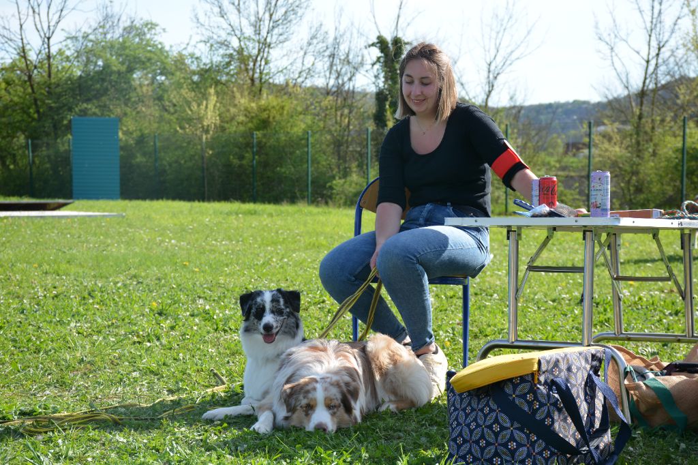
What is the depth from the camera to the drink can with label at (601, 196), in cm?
308.0
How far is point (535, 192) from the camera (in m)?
3.318
